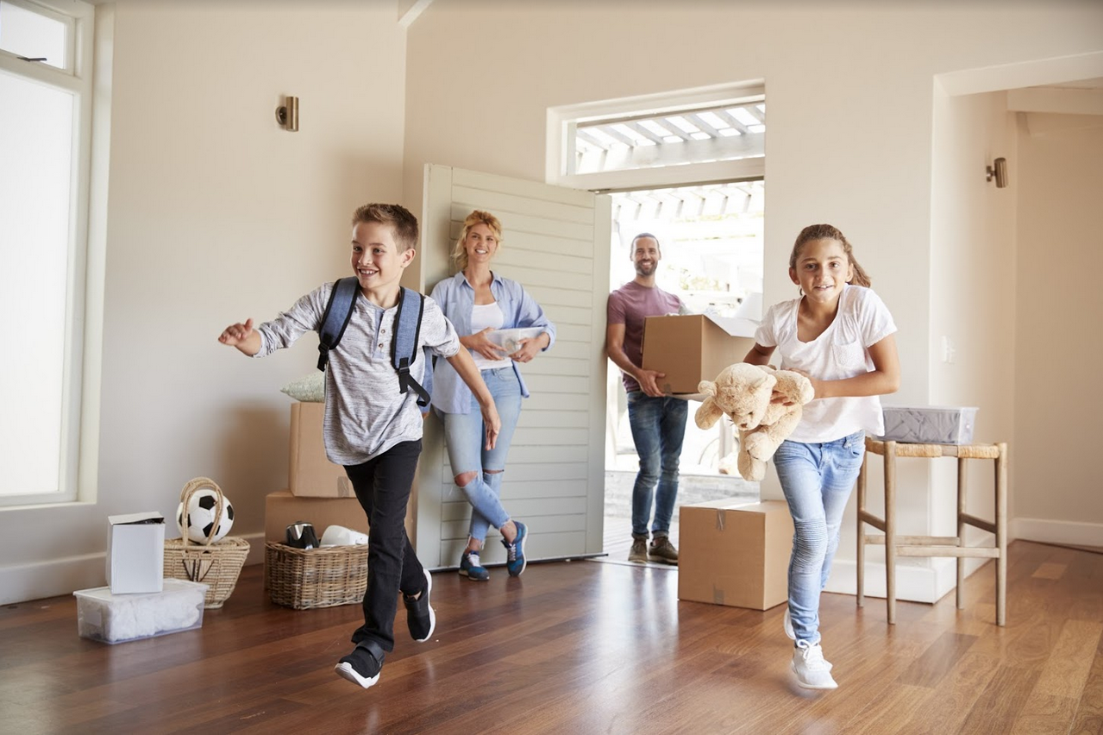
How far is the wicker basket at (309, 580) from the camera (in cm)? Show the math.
Edge pixels: (265, 576), (367, 577)
Real size ≈ 37.0 cm
Size in pixels = sqrt((367 - 265)^2 + (577 - 576)^2) = 102 px
Focal length ≈ 960 px
Depth = focal length * real size / size in pixels = 960 * 37.0 / 102 = 348.2 cm
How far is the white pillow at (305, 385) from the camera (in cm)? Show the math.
Edge pixels: (281, 388), (324, 388)
Real size ≈ 18.7 cm
Size in pixels = 324 - 281 = 43 px
Depth = focal length * real size / size in pixels = 960 * 18.7 / 43 = 417.5 cm
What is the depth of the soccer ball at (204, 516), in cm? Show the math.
Edge pixels: (176, 516), (233, 516)
Real size ≈ 21.2 cm
Size in pixels = 233 - 176 = 57 px
Depth = focal length * real size / size in pixels = 960 * 21.2 / 57 = 357.1 cm
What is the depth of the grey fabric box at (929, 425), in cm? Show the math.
Edge pixels: (884, 424), (974, 426)
Real size ≈ 33.7 cm
Size in pixels = sqrt((974 - 884)^2 + (426 - 424)^2) = 90 px
Depth = focal length * real size / size in pixels = 960 * 33.7 / 90 = 359.5 cm
